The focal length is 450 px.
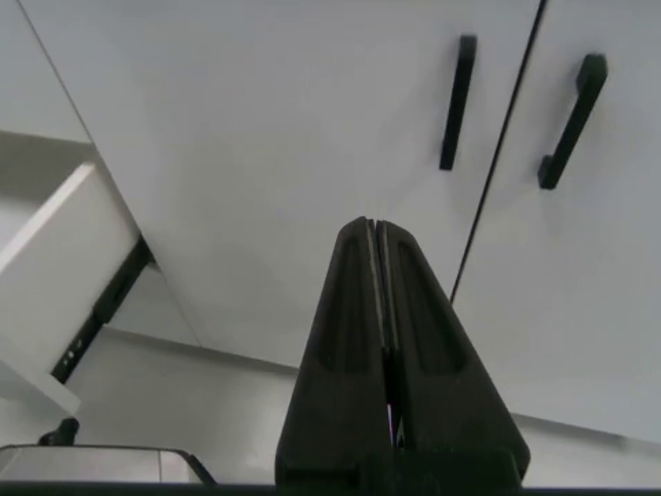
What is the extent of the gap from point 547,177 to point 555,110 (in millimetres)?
51

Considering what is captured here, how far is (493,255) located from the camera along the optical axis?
47.4 centimetres

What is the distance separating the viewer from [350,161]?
0.417m

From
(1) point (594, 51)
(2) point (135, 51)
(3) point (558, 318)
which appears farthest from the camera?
(3) point (558, 318)

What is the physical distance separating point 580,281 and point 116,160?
509 mm

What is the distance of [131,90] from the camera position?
1.337 feet

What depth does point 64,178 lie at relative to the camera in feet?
2.257

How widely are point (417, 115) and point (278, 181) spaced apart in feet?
0.518

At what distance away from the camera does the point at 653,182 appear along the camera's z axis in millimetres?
358

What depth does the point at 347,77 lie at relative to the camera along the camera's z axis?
0.350 meters

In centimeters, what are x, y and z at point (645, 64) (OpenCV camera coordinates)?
(20.8, -12.2, 29.2)

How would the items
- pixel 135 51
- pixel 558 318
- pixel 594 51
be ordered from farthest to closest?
pixel 558 318 → pixel 135 51 → pixel 594 51

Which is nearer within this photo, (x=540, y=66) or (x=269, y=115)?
(x=540, y=66)

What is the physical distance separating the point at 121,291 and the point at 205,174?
0.235 metres

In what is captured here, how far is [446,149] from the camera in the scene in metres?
0.372

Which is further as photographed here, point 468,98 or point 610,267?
point 610,267

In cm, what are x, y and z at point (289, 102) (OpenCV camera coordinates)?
(-3.4, -12.2, 38.0)

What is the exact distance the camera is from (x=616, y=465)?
75.1cm

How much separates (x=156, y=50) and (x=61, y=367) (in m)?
0.378

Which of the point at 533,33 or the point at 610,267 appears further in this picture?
the point at 610,267

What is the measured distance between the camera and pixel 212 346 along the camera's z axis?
80.7 centimetres

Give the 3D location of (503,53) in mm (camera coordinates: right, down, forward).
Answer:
(120, -136, 311)

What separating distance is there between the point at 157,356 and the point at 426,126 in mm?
747
